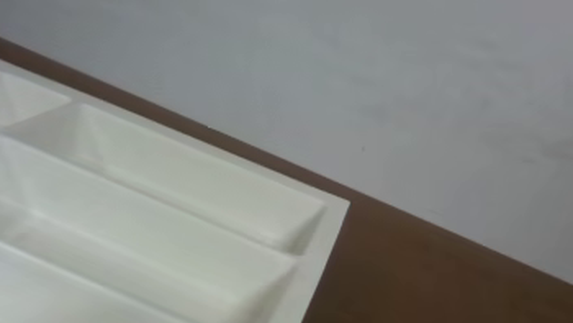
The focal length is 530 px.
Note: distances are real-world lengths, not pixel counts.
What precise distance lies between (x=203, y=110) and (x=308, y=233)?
0.27 m

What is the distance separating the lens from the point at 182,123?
2.122 ft

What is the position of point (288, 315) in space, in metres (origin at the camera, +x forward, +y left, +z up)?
(0.316, -0.002, -0.094)

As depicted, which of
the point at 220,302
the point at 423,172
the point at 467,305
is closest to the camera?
the point at 220,302

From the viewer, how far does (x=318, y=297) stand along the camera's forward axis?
16.44 inches

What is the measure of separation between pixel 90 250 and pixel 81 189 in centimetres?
4.5

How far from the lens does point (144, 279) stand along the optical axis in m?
0.37

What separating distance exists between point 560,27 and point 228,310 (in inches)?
16.55

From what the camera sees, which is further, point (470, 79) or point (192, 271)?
point (470, 79)

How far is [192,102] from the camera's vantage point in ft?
2.17

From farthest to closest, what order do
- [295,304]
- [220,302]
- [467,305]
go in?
1. [467,305]
2. [220,302]
3. [295,304]

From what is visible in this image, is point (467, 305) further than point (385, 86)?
No

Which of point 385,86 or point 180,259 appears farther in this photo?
point 385,86

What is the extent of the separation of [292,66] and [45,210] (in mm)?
317

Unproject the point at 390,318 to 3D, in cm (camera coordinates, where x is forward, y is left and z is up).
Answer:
(42.0, -8.5, -12.8)

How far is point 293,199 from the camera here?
46.3cm

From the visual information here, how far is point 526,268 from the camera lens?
0.58 meters

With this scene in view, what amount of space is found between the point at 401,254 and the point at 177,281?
0.779ft

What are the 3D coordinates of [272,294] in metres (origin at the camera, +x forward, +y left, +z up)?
(0.365, 0.010, -0.093)

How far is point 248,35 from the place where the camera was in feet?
2.03

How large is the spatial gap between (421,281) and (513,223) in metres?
0.17

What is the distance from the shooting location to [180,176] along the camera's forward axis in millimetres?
483

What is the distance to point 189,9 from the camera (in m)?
0.63
